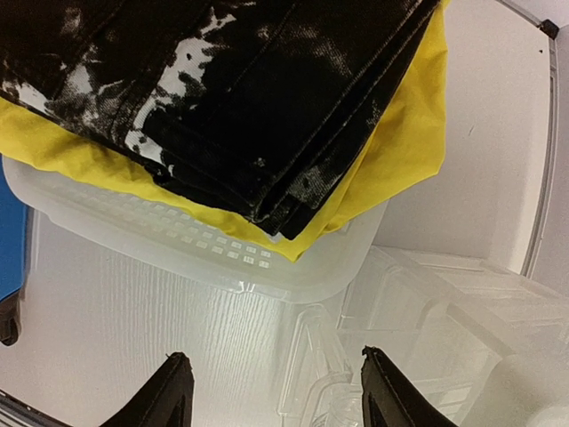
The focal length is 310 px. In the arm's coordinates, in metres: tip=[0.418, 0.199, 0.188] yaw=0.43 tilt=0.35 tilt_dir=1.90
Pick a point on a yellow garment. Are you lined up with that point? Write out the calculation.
Yellow garment: pixel (404, 151)
Spot straight below the gripper: (270, 285)
Gap right in the picture: about 0.067 m
Gap up in the picture: about 0.077 m
Picture right, in the arm's axes = (cos(yaw), sin(yaw)) = (cos(0.43), sin(0.43)) = (0.909, 0.417)
Picture up, in the arm's axes = (-sin(yaw), cos(yaw)) = (-0.417, 0.909)
Move = gap right * picture right + gap up * picture up = 0.067 * (0.909, 0.417) + 0.077 * (-0.417, 0.909) = (0.029, 0.098) m
Goal = tip + move = (0.418, 0.199) + (0.029, 0.098) = (0.447, 0.297) m
Length of the move = sqrt(0.029^2 + 0.098^2) = 0.102 m
Lined up (within 0.02 m)? 0.102 >= 0.02, so no
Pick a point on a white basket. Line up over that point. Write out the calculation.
White basket: pixel (155, 233)
Spot straight below the gripper: (270, 285)
Gap right in the picture: about -0.070 m
Gap up in the picture: about 0.031 m
Picture right, in the arm's axes = (cos(yaw), sin(yaw)) = (cos(0.43), sin(0.43)) = (0.909, 0.417)
Picture up, in the arm's axes = (-sin(yaw), cos(yaw)) = (-0.417, 0.909)
Move = gap right * picture right + gap up * picture up = -0.070 * (0.909, 0.417) + 0.031 * (-0.417, 0.909) = (-0.077, -0.001) m
Goal = tip + move = (0.418, 0.199) + (-0.077, -0.001) = (0.341, 0.198) m
Length of the move = sqrt((-0.077)^2 + (-0.001)^2) = 0.077 m
Lined up before the move (within 0.02 m)? 0.077 >= 0.02, so no
